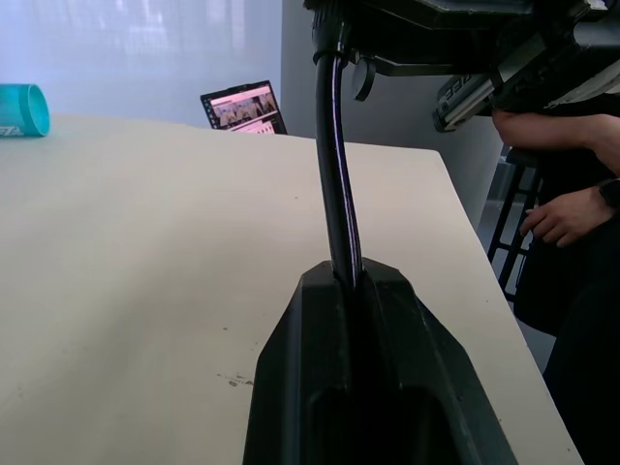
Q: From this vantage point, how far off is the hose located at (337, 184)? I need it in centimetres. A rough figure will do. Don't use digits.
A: Nine centimetres
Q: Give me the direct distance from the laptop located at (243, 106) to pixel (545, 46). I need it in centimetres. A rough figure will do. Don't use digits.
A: Eighty-three centimetres
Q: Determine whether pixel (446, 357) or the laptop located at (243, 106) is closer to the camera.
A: Pixel (446, 357)
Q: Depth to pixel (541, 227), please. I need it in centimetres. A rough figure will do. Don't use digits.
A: Seventy-four centimetres
